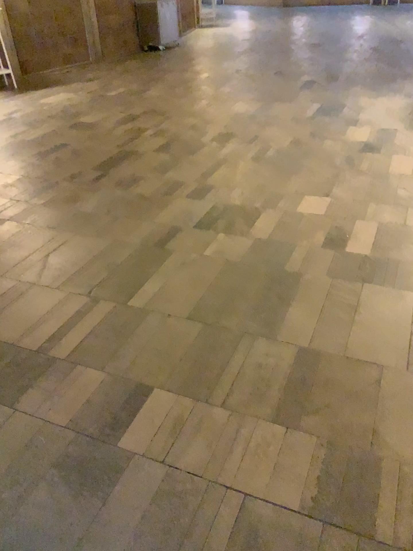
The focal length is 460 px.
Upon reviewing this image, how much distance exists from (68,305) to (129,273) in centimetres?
41

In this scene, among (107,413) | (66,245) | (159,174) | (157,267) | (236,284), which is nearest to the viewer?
(107,413)

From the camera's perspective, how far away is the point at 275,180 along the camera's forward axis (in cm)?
374

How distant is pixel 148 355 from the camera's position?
6.86 ft

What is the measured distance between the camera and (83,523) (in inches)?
56.9

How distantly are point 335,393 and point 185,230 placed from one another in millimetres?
1614

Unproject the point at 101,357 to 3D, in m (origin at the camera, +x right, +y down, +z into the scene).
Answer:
(-0.48, 0.40, 2.10)

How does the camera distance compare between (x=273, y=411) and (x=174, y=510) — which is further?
(x=273, y=411)

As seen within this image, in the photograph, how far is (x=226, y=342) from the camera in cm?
214

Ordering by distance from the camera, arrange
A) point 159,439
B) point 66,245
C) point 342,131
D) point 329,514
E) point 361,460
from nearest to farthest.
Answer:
point 329,514
point 361,460
point 159,439
point 66,245
point 342,131

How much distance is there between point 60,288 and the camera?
8.53 ft

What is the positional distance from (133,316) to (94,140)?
316 centimetres

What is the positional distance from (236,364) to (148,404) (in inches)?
16.8

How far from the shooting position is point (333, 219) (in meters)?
3.11

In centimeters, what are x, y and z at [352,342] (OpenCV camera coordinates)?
(67, 33, 209)

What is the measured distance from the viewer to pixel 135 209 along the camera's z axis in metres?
3.43

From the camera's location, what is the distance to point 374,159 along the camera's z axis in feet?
13.1

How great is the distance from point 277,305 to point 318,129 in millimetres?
2975

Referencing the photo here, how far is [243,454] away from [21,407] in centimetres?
92

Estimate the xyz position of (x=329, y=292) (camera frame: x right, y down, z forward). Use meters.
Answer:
(0.65, 0.12, 2.41)

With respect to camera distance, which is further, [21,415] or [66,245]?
[66,245]

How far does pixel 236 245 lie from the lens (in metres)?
2.89

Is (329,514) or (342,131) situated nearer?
(329,514)
